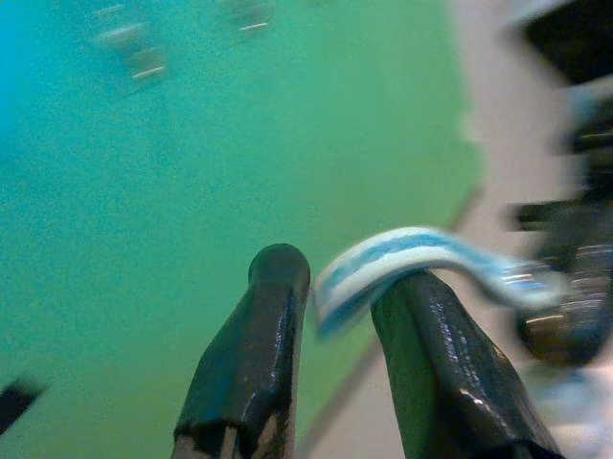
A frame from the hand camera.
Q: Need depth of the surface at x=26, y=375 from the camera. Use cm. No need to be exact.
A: 19 centimeters
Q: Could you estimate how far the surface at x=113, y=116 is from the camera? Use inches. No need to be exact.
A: 8 inches
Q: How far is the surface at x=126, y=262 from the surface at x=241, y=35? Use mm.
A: 166 millimeters
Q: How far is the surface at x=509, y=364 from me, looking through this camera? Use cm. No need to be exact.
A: 6 centimeters
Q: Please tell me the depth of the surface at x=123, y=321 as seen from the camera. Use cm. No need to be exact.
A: 22 centimeters
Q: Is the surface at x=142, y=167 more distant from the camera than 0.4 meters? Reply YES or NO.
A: NO
